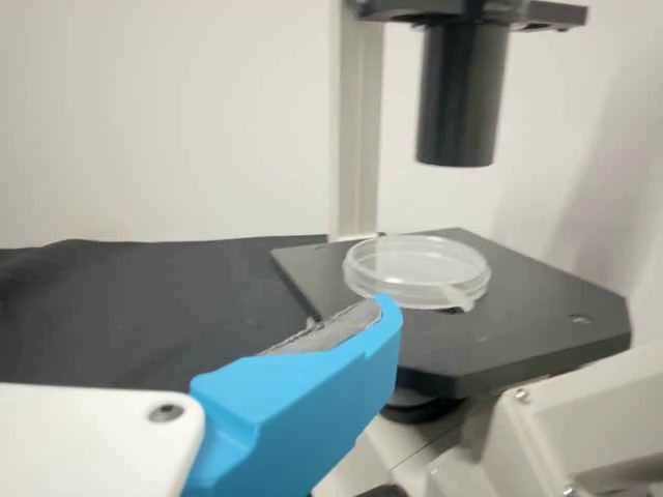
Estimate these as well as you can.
Query: Checking: how far is the point at x=378, y=478 from my camera right now, in centimetres?
Result: Approximately 27.3 centimetres
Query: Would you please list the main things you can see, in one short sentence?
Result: I can see a clear round dish, a black platform, a dark cylinder on a stand, a blue gripper finger and some white machine parts.
Query: How far does the camera sit from the point at x=383, y=263, in centimetres?
Result: Approximately 30.5 centimetres
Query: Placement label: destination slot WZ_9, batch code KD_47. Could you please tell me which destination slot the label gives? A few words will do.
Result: Slot WZ_9
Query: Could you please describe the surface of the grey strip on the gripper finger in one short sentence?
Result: The grey strip looks rough, with an uneven edge.
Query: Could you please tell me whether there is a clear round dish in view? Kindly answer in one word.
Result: Yes
Query: Say which is more distant from the camera: the point at x=432, y=157 or the point at x=499, y=433.
Result: The point at x=432, y=157
Query: Check whether the distance from the camera to the dark tube located at x=461, y=93 exceeds 30 centimetres.
Result: No
